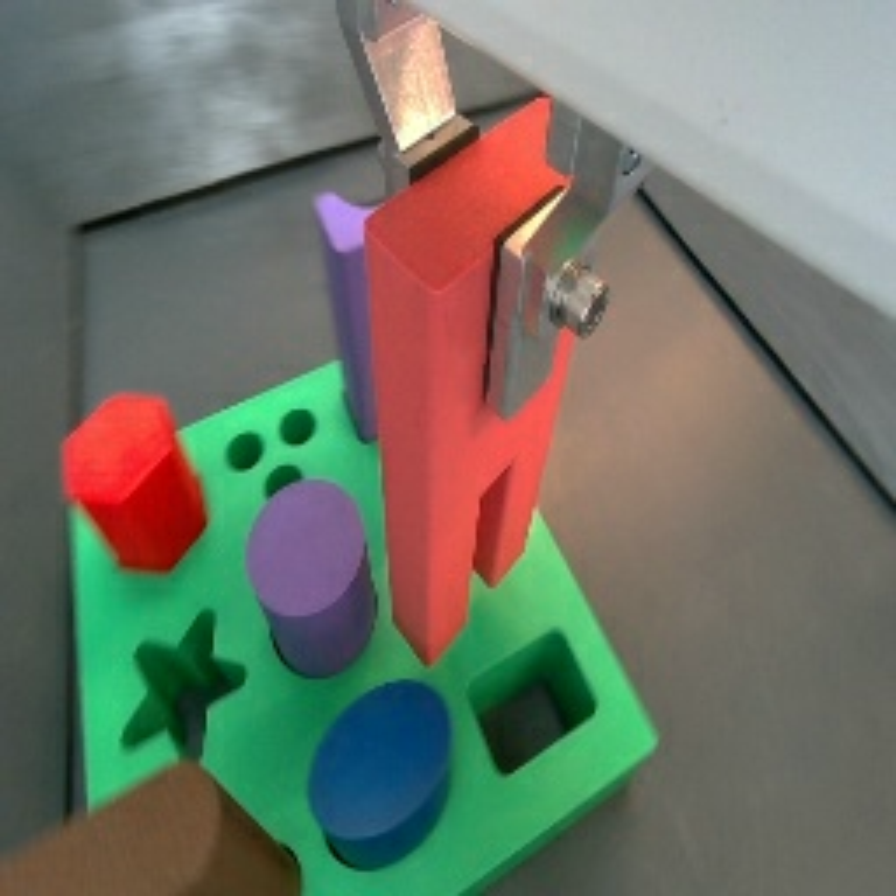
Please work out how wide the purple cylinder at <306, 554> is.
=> ~46 millimetres.
